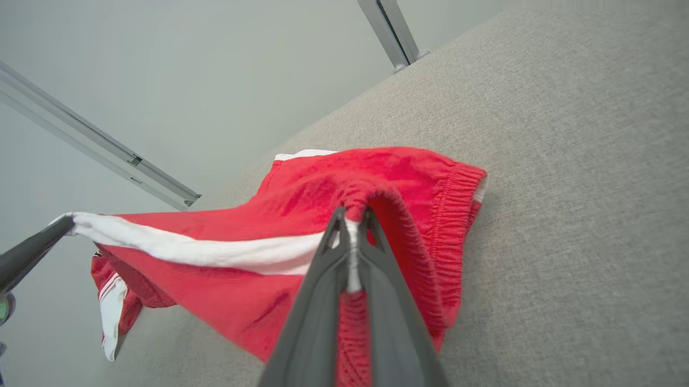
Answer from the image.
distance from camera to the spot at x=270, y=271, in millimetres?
146 millimetres
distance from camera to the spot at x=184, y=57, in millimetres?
730 millimetres
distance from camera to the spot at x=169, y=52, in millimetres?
723 millimetres
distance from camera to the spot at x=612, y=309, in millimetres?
116 millimetres
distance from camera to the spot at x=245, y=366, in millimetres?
226 millimetres
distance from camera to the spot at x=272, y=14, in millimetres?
640 millimetres
